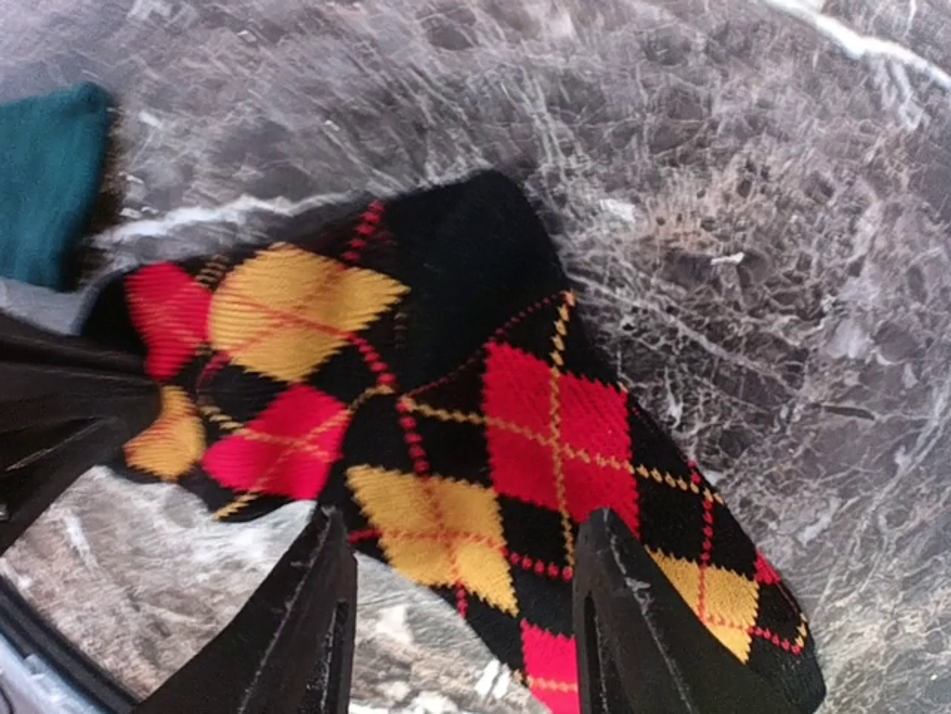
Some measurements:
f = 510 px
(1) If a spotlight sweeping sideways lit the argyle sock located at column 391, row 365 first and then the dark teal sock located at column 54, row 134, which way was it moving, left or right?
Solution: left
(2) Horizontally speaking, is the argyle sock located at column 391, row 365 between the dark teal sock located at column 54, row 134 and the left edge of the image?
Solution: no
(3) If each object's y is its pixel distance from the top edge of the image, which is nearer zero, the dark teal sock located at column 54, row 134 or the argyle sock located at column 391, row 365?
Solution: the dark teal sock
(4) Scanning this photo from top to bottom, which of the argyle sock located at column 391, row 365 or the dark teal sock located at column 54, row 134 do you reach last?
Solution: the argyle sock
